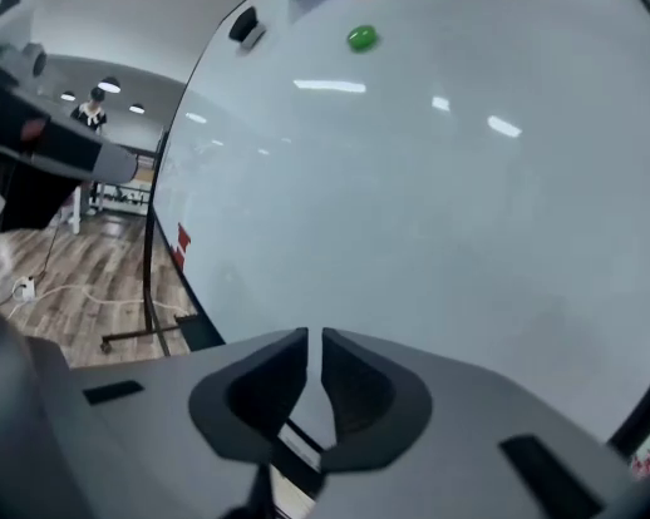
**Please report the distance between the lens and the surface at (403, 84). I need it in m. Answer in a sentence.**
I'd say 0.104 meters.

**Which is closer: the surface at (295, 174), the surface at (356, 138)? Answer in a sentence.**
It looks like the surface at (356, 138) is nearer.

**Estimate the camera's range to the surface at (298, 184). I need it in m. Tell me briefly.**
Approximately 0.165 meters.

